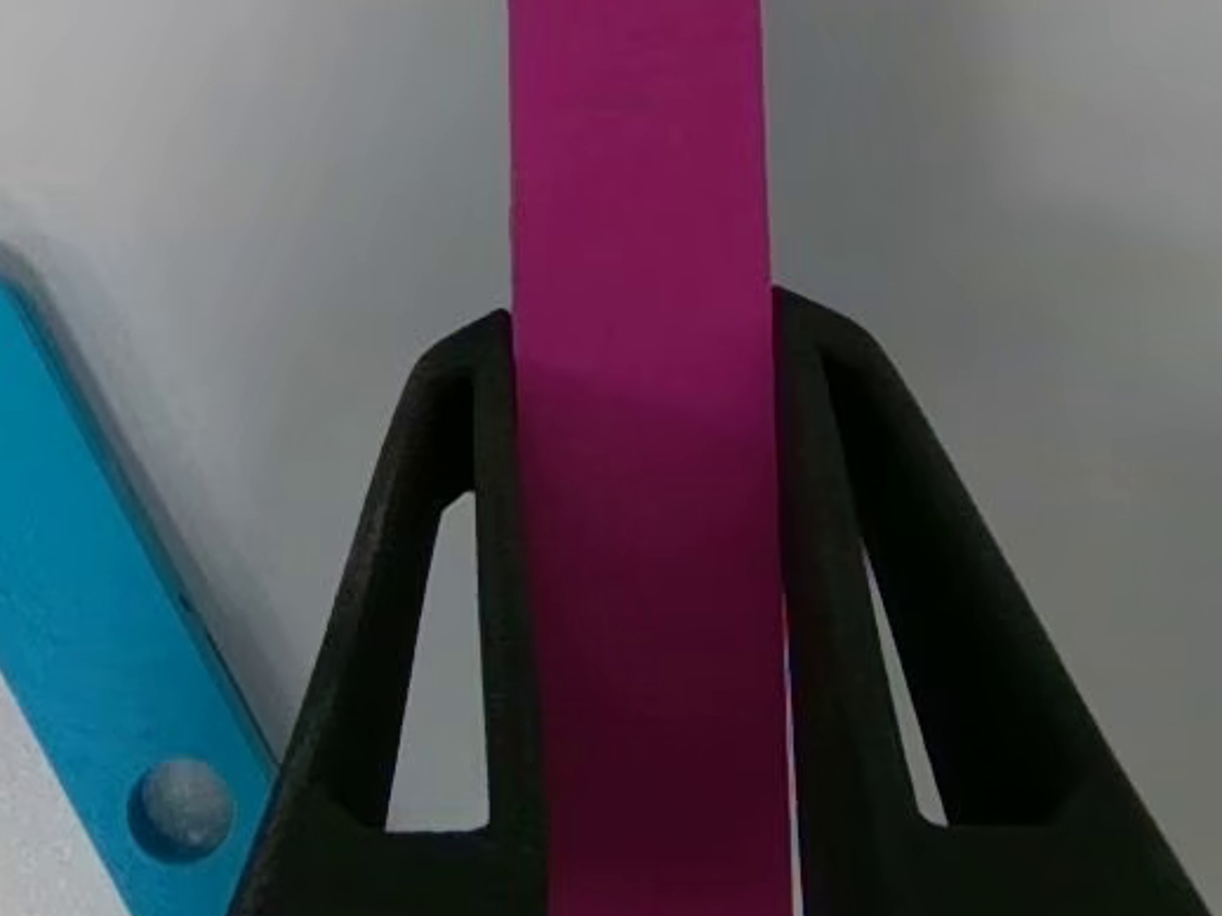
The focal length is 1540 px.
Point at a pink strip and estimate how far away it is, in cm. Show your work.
Pixel: (641, 333)
Opposite edges: (511, 334), (775, 323)
Apparent size = √((775 − 511)² + (334 − 323)²) = 264 px
Real size ≈ 2.1 cm
Depth = focal length × real size ÷ apparent size = 1540 × 2.1 ÷ 264 = 12.2 cm
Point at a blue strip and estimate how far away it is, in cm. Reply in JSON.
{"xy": [52, 568], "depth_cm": 14.5}
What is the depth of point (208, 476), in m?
0.151
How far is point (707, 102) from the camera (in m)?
0.123
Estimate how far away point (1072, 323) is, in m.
0.148
